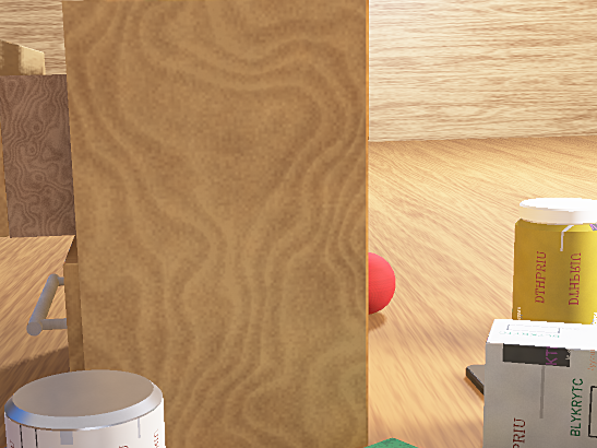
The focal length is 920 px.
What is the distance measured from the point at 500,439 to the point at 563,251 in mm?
260

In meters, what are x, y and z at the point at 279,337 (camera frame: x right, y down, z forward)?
(-0.012, 0.072, 0.587)

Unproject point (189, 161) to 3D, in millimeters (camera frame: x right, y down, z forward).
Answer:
(-67, -38, 560)

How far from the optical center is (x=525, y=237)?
2.795ft

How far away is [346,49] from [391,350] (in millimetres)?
376

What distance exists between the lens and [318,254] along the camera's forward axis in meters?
0.58

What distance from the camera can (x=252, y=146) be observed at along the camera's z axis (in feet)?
1.85

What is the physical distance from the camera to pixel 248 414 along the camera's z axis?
1.939 feet

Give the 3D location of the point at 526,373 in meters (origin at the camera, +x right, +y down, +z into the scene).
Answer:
(0.150, 0.098, 0.612)

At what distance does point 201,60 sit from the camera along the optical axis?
21.72 inches

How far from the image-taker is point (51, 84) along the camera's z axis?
56.4 cm

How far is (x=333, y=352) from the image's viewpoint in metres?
0.59

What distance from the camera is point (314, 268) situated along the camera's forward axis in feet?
1.92

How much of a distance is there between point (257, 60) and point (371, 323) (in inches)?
17.98

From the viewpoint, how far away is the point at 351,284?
59.0 cm
